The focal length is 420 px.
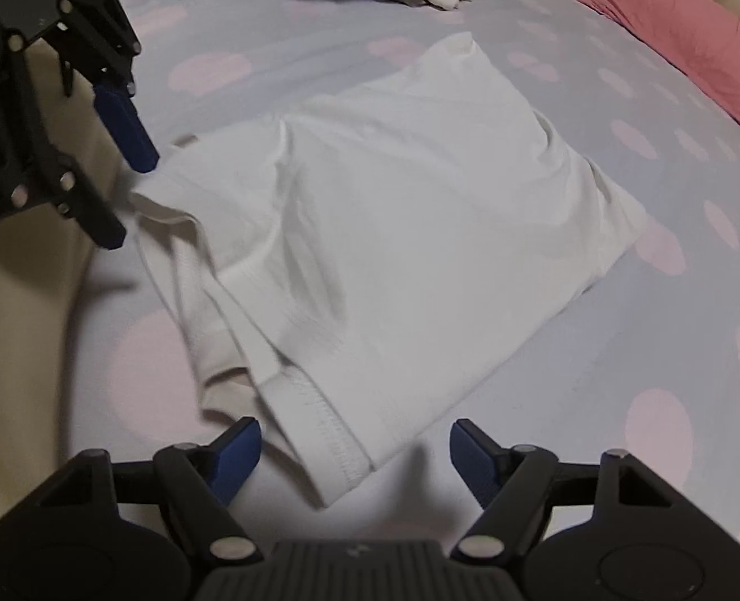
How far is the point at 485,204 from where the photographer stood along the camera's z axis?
0.273 m

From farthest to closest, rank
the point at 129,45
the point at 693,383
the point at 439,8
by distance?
the point at 439,8, the point at 693,383, the point at 129,45

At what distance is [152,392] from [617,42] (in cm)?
100.2

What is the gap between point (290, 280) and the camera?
0.714 ft

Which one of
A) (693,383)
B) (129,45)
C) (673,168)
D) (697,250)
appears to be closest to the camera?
(129,45)

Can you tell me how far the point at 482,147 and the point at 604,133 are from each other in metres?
0.218

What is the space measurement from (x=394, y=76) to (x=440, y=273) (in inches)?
7.82

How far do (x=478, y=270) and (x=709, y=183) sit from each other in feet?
1.500

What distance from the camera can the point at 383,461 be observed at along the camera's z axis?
0.183 meters

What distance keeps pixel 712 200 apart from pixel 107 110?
613mm

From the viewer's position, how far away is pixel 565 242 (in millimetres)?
273

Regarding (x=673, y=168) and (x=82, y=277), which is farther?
(x=673, y=168)

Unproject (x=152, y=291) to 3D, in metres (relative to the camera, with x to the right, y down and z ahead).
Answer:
(-0.121, -0.007, 0.214)

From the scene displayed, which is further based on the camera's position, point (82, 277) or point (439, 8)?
point (439, 8)

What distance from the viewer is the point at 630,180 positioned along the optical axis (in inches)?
14.21

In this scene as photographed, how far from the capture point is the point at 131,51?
16.1cm

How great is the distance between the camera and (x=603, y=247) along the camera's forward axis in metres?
0.283

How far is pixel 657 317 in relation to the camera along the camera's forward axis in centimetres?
27.1

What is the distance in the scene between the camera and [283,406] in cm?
18.1

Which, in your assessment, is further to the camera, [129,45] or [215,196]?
[215,196]

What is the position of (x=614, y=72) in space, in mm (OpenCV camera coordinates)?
(398, -381, 535)

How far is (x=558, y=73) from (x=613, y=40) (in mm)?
421

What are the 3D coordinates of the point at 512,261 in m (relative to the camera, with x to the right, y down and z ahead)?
(0.089, -0.025, 0.255)
